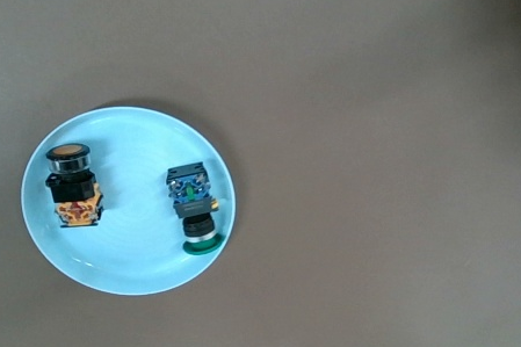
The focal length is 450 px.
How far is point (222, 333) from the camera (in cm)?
49.4
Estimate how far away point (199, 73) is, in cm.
37.7
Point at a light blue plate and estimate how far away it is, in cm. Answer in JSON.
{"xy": [131, 254], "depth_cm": 43.8}
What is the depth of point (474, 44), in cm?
39.8
